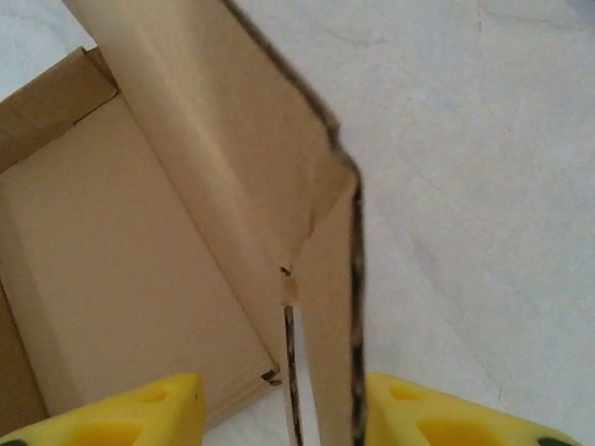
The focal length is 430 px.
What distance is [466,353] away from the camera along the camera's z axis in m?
0.264

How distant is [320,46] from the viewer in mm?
347

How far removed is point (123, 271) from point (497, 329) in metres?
0.259

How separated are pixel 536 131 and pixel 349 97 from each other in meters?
0.129

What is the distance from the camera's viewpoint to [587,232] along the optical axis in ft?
0.899

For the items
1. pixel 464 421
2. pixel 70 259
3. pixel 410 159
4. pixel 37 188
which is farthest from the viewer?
pixel 37 188

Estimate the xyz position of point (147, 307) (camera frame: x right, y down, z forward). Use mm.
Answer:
(-109, 61, 306)

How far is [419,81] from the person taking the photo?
1.061 feet

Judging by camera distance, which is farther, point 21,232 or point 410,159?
point 21,232

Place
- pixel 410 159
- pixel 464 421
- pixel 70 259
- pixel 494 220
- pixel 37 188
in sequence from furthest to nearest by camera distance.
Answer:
pixel 37 188 > pixel 70 259 > pixel 410 159 > pixel 494 220 > pixel 464 421

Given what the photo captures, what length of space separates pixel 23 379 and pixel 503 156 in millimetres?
367

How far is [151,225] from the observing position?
325 millimetres

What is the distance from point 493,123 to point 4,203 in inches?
15.32

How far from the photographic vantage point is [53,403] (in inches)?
11.63

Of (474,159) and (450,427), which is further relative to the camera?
(474,159)

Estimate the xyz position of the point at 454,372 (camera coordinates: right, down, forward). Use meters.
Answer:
(0.094, 0.090, 0.262)

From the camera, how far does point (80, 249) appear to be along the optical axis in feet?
1.078

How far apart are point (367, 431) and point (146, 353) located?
24.8cm

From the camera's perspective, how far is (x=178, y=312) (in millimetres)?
301

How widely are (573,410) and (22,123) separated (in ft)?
1.413

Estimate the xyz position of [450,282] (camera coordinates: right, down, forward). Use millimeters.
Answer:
(97, 38, 278)

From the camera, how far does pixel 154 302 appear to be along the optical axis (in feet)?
1.006

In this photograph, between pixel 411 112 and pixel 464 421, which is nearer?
pixel 464 421
